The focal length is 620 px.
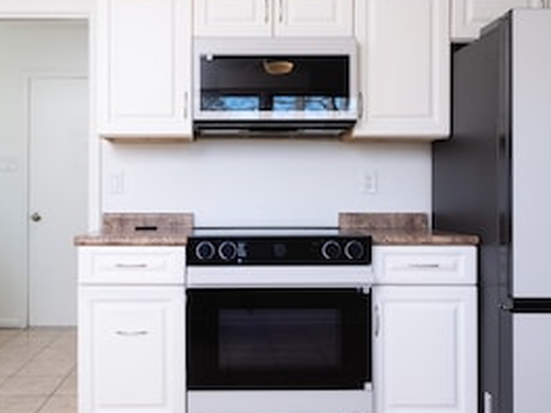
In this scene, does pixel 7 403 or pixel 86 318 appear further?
pixel 7 403

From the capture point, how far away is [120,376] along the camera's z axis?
2.58m

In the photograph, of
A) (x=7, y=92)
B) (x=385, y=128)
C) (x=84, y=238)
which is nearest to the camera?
(x=84, y=238)

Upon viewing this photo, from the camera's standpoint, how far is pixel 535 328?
7.97 feet

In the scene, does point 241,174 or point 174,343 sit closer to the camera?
point 174,343

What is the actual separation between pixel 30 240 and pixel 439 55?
3427 millimetres

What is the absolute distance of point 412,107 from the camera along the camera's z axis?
301 cm

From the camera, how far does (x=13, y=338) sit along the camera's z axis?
4.53 m

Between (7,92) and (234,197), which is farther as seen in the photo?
(7,92)

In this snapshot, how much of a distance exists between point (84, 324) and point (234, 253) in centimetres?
70

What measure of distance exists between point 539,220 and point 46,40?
391 cm

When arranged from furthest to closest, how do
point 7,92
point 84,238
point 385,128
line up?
point 7,92, point 385,128, point 84,238

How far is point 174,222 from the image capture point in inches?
127

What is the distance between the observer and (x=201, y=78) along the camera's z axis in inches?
111

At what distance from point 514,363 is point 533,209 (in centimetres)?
59

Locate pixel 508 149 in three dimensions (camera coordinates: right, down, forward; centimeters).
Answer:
(87, -21, 246)

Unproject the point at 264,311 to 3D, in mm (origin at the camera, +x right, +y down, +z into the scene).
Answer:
(-55, 437, 2574)

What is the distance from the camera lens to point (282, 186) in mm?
3288

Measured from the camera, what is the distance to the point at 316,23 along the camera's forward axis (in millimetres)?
2944

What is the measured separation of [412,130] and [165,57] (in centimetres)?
120

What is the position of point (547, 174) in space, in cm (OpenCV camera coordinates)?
(100, -12, 243)

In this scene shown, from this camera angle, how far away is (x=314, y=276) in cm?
260

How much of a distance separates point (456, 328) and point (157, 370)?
4.18 ft
